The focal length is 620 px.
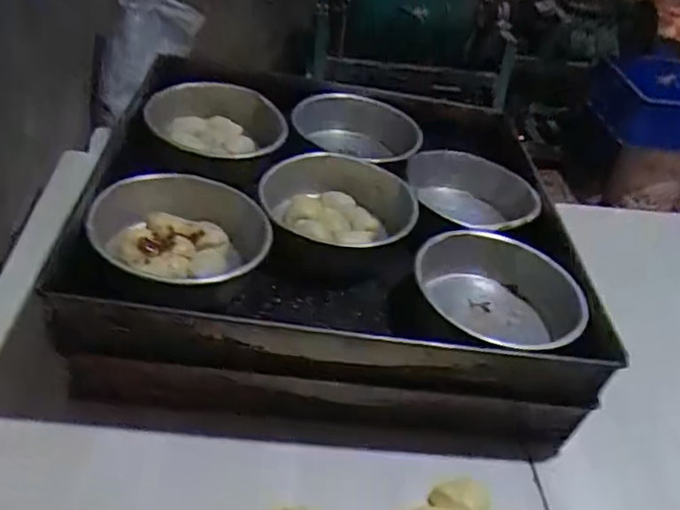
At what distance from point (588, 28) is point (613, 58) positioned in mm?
304

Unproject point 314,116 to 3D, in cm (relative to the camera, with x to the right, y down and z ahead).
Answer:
(-3.3, -18.0, 81.0)

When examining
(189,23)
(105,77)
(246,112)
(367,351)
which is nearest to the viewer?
(367,351)

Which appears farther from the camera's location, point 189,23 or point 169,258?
point 189,23

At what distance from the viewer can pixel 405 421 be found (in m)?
0.53

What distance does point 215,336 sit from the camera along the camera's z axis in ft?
1.55

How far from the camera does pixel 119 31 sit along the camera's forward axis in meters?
1.94

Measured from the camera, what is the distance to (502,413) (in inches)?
20.90

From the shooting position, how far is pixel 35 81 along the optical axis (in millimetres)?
1424

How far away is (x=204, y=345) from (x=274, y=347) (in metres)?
0.05

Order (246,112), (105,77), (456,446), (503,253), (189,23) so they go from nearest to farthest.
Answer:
(456,446) → (503,253) → (246,112) → (189,23) → (105,77)

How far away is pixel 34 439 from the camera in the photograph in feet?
1.65

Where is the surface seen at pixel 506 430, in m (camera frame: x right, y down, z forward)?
(0.144, 0.152, 0.539)

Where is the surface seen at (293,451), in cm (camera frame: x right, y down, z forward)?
(-3.9, 16.5, 52.5)

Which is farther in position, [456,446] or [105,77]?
[105,77]

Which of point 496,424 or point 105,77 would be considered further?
point 105,77

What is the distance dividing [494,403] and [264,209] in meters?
0.28

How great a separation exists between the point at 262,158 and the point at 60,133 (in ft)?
3.39

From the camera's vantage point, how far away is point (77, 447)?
509mm

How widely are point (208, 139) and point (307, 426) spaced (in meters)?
0.35

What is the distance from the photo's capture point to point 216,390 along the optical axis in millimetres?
509

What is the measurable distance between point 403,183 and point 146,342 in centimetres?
32.3

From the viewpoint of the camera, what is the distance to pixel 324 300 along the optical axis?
1.911ft
